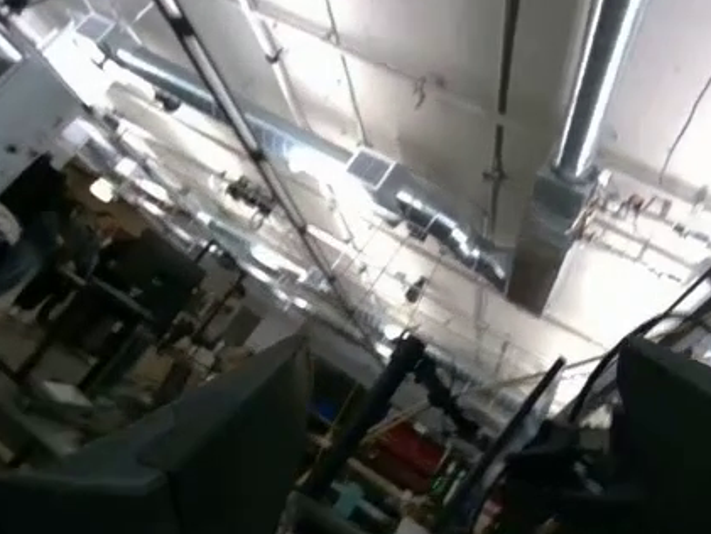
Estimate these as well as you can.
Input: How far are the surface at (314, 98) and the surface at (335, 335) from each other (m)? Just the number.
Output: 2.12
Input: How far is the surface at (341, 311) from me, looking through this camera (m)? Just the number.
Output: 5.03
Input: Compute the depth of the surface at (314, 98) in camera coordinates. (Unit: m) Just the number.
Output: 3.65
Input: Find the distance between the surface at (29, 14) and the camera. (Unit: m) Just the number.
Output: 4.15
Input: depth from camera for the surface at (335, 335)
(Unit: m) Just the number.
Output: 4.90
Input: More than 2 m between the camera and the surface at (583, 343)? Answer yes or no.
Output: yes
